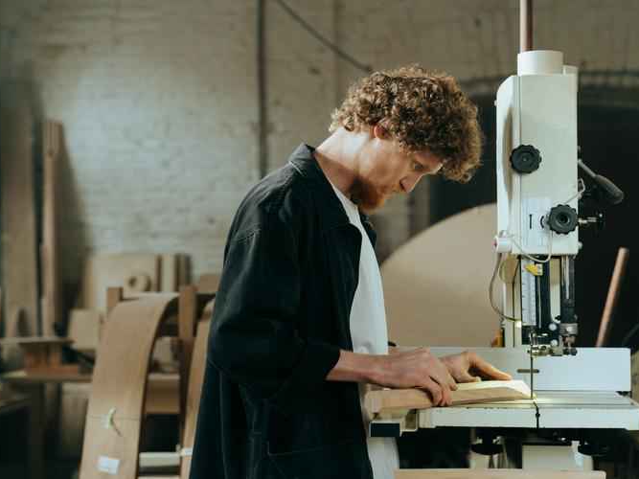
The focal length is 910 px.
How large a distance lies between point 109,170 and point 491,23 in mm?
2577

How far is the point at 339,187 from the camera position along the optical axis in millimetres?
1953

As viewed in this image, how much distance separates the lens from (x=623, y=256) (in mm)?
3703

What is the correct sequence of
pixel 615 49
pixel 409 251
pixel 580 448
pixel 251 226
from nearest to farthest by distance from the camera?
pixel 251 226, pixel 580 448, pixel 409 251, pixel 615 49

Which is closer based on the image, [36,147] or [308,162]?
[308,162]

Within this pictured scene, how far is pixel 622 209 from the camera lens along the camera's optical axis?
17.9 ft

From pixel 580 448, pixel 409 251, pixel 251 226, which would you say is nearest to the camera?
pixel 251 226

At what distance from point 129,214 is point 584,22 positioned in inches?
121

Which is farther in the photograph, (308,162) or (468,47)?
(468,47)

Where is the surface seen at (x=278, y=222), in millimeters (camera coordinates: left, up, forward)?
(79, 32, 1748)

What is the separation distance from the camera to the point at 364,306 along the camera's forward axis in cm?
197

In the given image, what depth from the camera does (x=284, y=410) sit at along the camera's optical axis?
5.70 feet

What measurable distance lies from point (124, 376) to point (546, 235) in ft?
6.01

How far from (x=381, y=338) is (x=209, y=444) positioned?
446mm

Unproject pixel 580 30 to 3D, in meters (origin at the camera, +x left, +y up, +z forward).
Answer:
(-1.57, 1.26, 5.44)

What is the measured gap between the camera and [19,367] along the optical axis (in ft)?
18.0

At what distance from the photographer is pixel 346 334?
1.83 meters

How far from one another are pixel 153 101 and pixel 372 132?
13.5 ft

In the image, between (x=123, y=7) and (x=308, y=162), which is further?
(x=123, y=7)

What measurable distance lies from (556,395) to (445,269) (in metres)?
2.23

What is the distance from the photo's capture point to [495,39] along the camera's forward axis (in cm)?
553

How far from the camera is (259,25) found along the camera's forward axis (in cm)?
573

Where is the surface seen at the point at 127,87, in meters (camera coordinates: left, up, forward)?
(1.23, 0.98, 5.85)
